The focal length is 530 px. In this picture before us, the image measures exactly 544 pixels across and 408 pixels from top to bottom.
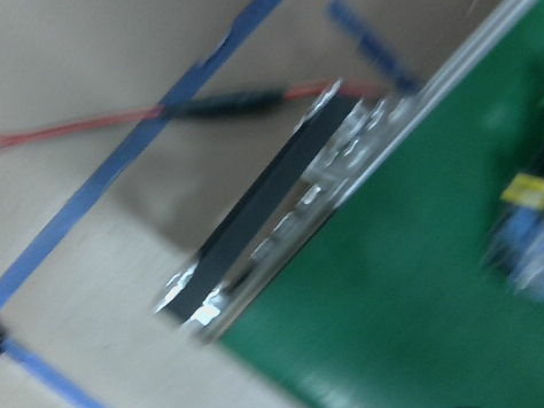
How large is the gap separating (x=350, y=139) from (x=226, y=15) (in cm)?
8.7

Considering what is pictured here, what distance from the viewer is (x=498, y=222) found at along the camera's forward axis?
21.2 cm

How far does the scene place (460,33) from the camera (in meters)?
0.274

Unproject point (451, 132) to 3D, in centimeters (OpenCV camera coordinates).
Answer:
(6.7, -2.7, 20.4)

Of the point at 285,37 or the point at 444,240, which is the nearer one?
the point at 444,240

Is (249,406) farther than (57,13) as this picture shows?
Yes

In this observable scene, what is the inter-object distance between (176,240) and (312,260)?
92 mm

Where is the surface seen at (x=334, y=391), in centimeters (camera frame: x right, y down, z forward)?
(2.5, 7.5, 21.2)

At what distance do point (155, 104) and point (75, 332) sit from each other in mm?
124

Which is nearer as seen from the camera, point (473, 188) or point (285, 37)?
point (473, 188)

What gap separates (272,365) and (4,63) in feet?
0.604

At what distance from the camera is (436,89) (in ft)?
0.675

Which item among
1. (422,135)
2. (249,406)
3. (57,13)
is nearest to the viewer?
(422,135)

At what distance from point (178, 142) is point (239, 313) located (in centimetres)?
10.0

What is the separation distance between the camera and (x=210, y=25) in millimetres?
256

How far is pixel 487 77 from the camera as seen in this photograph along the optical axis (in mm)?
203

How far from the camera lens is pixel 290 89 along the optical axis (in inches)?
10.46

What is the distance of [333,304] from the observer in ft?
0.679

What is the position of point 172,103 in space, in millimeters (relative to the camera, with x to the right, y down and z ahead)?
(-48, -49, 259)

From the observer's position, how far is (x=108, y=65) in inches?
9.94

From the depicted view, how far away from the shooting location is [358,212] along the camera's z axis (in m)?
0.204

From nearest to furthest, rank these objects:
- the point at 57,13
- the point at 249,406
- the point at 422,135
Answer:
the point at 422,135 < the point at 57,13 < the point at 249,406

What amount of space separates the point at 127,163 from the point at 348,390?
147 mm
